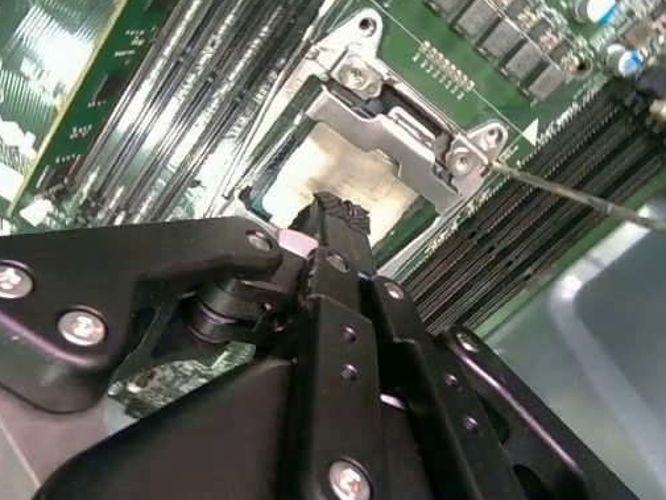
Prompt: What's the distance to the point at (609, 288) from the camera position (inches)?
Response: approximately 7.6 inches

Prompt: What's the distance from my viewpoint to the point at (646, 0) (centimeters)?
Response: approximately 16.1 centimeters

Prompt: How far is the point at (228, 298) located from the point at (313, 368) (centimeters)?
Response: approximately 3.2 centimeters

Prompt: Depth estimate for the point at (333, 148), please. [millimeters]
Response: approximately 168 millimeters

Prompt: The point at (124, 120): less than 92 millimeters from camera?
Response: no

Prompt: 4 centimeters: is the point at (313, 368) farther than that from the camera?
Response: yes

